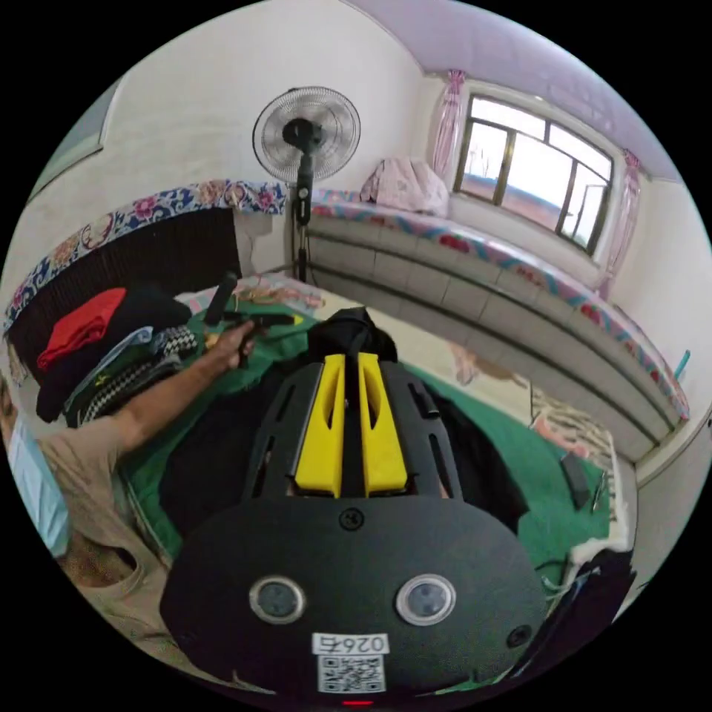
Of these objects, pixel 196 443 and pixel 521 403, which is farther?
pixel 521 403

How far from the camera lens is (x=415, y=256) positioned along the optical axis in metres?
1.21

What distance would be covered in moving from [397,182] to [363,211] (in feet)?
3.88

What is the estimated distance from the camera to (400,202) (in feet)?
5.95

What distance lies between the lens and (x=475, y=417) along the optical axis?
59.0cm

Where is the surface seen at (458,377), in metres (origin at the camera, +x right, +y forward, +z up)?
(0.378, 0.731, -0.066)

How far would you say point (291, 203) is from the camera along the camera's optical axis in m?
1.37

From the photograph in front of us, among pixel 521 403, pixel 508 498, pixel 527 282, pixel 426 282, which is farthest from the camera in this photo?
pixel 426 282

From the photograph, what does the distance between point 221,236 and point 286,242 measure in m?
0.70

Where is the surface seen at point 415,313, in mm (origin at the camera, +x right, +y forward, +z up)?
(415, 1449, 337)

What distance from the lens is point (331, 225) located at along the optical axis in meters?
1.38

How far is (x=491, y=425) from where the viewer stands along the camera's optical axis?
1.862 feet

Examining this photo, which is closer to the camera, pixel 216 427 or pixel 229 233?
pixel 216 427

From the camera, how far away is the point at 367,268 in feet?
4.75

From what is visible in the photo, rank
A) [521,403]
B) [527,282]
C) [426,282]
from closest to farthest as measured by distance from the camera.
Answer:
[521,403] < [527,282] < [426,282]

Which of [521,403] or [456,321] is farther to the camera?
[456,321]

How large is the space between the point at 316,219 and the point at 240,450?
1625 mm

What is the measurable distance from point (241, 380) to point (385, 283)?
118.1 cm

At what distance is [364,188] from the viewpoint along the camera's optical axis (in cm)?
190.1

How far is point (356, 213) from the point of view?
1.22 m

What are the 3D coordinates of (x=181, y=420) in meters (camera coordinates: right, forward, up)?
(-0.527, 0.477, -0.180)

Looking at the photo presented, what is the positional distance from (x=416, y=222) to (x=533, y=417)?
1182mm

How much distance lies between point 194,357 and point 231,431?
388 millimetres
